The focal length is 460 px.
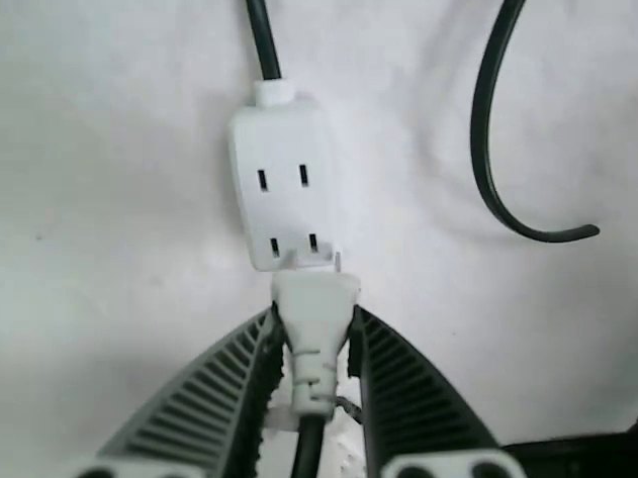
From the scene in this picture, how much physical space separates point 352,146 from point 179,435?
0.10 metres

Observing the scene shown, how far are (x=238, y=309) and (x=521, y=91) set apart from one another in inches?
4.88

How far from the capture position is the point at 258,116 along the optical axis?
0.416 ft

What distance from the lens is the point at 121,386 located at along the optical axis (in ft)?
0.66

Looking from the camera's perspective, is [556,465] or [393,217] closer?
[393,217]

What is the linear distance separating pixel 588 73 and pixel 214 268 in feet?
0.45

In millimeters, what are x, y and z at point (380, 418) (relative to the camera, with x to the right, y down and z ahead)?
(12, 35, 90)

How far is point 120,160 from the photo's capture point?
15.1 centimetres

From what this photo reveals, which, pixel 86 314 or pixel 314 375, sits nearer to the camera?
pixel 314 375

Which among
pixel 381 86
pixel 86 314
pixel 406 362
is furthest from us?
pixel 86 314

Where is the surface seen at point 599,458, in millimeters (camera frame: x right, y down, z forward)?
(134, 105, 217)

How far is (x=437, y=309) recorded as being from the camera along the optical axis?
17.7 centimetres

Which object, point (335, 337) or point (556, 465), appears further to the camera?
point (556, 465)

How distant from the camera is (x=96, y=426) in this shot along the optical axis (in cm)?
21.4

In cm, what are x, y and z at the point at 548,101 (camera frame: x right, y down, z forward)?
(7.0, -4.2, 14.0)

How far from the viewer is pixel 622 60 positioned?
134 millimetres

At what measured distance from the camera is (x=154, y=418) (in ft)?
0.28

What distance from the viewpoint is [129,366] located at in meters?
0.19

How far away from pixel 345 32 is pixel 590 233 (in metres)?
0.11

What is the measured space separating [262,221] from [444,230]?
6.6 cm

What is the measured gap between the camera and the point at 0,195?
0.16 metres

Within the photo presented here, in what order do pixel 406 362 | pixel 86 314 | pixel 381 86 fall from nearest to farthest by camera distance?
pixel 406 362
pixel 381 86
pixel 86 314

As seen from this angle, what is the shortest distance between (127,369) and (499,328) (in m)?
0.15
